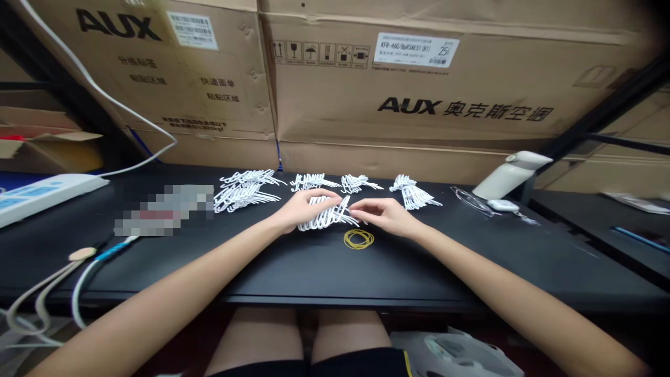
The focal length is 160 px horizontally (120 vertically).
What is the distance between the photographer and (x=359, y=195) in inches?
16.97

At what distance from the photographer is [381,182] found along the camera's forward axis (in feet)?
1.645

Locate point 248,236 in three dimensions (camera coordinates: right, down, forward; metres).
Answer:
(-0.115, 0.084, 0.220)

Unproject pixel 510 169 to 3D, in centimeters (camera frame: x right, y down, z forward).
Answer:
(44.9, -6.7, 41.9)

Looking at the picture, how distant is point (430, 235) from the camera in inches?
9.65

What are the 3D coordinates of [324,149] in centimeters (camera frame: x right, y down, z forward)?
(-2.8, -14.9, 46.0)

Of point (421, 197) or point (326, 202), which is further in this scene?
point (421, 197)

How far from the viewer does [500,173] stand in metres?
0.438

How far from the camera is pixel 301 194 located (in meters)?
0.283

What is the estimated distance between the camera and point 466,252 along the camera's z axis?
229mm

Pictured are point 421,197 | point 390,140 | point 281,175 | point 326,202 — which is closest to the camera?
point 326,202

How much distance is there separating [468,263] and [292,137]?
476 mm

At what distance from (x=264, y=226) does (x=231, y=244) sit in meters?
0.046

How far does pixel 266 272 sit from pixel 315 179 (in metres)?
0.279

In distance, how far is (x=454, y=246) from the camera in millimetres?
235

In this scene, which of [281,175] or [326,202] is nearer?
[326,202]

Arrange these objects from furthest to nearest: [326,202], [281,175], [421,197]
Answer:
1. [281,175]
2. [421,197]
3. [326,202]

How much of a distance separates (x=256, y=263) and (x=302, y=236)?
9.0cm

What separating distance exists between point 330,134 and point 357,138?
0.073m

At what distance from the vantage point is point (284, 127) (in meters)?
0.413

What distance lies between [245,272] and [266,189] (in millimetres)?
239

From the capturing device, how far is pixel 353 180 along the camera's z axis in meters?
0.451

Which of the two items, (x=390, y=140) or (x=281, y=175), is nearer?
(x=390, y=140)
